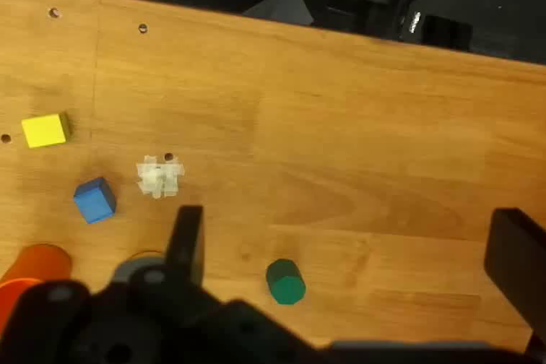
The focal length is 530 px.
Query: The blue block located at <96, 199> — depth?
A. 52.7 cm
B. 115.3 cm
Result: A
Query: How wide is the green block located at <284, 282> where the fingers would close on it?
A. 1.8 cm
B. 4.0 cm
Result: B
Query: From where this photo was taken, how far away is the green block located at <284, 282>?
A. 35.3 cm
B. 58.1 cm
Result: B
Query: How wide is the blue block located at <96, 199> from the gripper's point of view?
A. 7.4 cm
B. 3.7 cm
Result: B
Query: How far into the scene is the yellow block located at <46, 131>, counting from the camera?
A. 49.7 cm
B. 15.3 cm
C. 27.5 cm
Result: A
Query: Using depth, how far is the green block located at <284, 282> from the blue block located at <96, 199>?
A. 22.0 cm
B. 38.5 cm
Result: A
